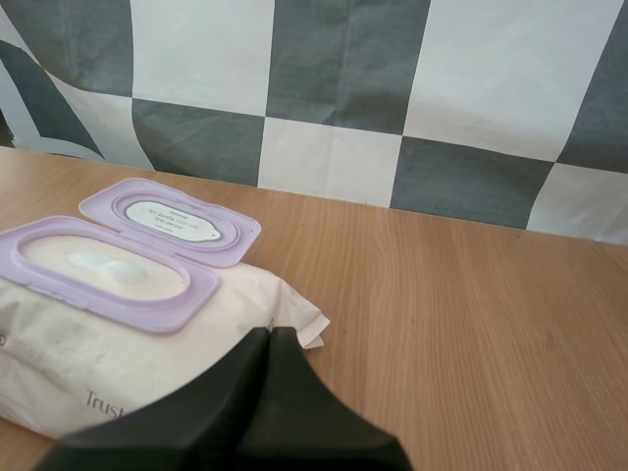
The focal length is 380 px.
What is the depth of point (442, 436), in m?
0.219
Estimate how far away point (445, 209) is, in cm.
43.2
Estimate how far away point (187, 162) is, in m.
0.451
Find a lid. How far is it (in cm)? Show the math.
Pixel: (153, 213)
Endpoints: (97, 193), (247, 250)
Apparent span = √((247 - 97)² + (250 - 193)²) = 160 px
True span ≈ 11.0 cm
Depth = focal length · true span / apparent span = 380 · 11.0 / 160 = 26.1 cm
